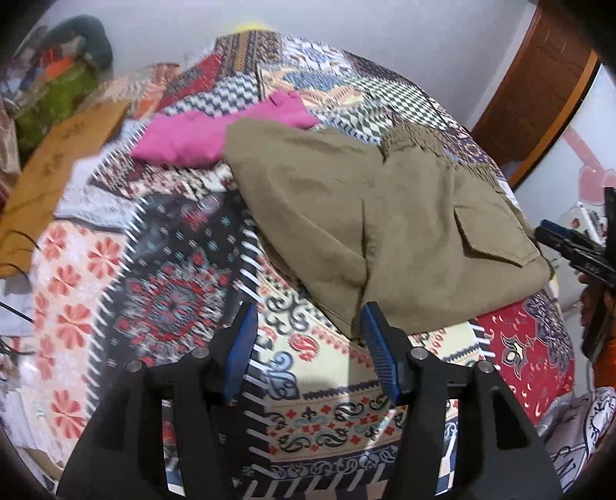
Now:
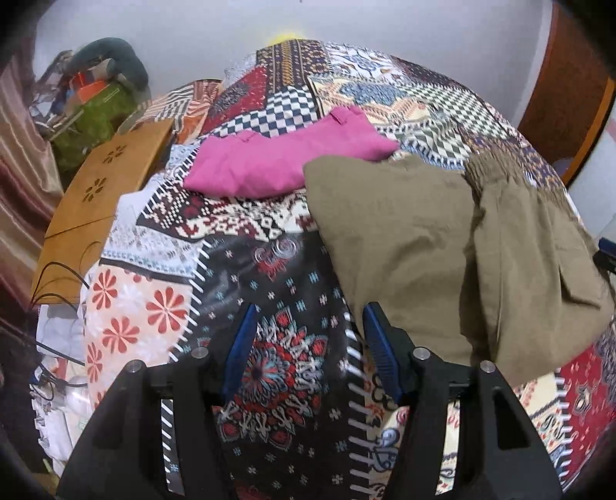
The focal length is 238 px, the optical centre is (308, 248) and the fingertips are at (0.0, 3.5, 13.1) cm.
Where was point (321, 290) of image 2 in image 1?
[230, 232]
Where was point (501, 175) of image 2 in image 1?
[408, 143]
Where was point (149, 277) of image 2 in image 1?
[93, 230]
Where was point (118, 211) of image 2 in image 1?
[72, 175]
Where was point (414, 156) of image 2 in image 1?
[331, 129]
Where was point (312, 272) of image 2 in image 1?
[223, 216]
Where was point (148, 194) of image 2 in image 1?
[99, 159]
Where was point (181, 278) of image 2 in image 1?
[119, 229]
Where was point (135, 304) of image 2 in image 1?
[79, 253]
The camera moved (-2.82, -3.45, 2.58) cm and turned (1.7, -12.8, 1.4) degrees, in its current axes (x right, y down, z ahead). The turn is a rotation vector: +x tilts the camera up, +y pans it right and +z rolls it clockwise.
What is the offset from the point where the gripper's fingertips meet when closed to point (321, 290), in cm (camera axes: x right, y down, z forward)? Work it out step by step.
In image 1: (230, 232)
Lens distortion: small
Without the rotation = (230, 232) rotated by (-1.7, 12.8, -1.4) degrees = (286, 241)
Disparity in y = 241 - 290 = -49 px
Pixels from centre = 241 - 248 = -7 px
Depth = (focal length * move down - pixels from centre * move ahead) / disparity = (238 * (-3.45) - (-7) * 2.58) / (-49) = (-821.1 - (-18.06)) / (-49) = -803.04 / (-49) = 16.4 cm
Right of the camera = (x - centre x) * depth / focal length = (321 - 308) * 16.4 / 238 = 0.9 cm
Down from the camera = (y - centre y) * depth / focal length = (290 - 248) * 16.4 / 238 = 2.9 cm
Offset = (right, down, depth) - fingertips = (0.9, 2.9, 16.4) - (0.0, 3.5, 13.1) = (0.9, -0.6, 3.3) cm
Between the fingers? no
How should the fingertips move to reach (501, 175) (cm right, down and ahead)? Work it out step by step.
In image 1: (408, 143)
Lens distortion: too large to triangulate
Depth by eye: about 14.6 cm
Right of the camera: about 16.5 cm
Down from the camera: about -6.3 cm
Offset = (right, down, depth) - fingertips = (16.5, -6.3, 14.6) - (0.0, 3.5, 13.1) = (16.5, -9.8, 1.5) cm
Between the fingers? no
